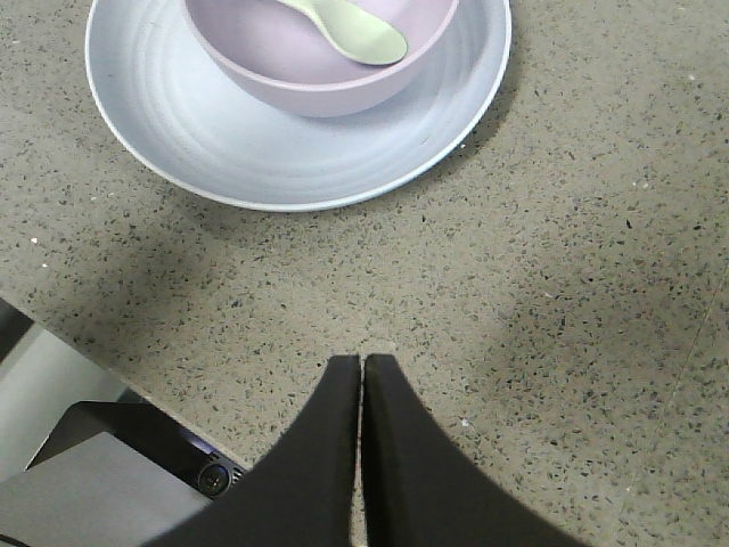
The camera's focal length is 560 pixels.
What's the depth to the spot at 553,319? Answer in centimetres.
Roughly 26.3 centimetres.

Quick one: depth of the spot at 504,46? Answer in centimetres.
Roughly 28.5 centimetres.

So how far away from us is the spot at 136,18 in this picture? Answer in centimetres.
Roughly 31.8 centimetres.

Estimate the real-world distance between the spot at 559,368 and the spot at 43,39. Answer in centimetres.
Roughly 34.0 centimetres.

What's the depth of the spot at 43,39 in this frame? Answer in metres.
Roughly 0.334 metres.

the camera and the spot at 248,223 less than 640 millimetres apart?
Yes.

